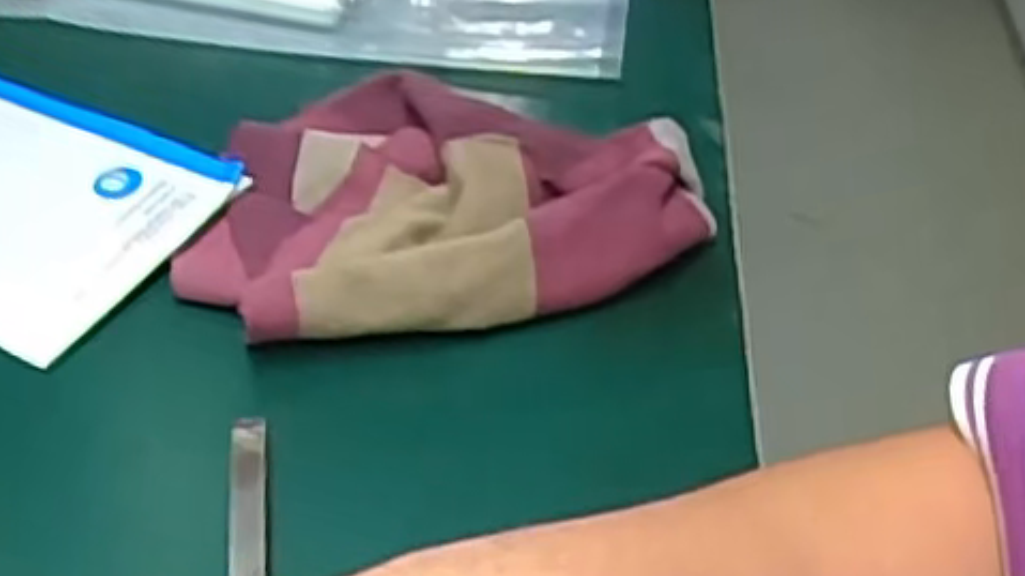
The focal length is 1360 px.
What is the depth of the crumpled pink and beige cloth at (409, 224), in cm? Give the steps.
Opposite edges: (171, 262), (716, 231)
Actual span ≈ 18.4 cm
Span in pixels = √((716 - 171)² + (262 - 231)²) = 546 px
Distance = focal length × actual span / span in pixels = 1360 × 18.4 / 546 = 45.8 cm
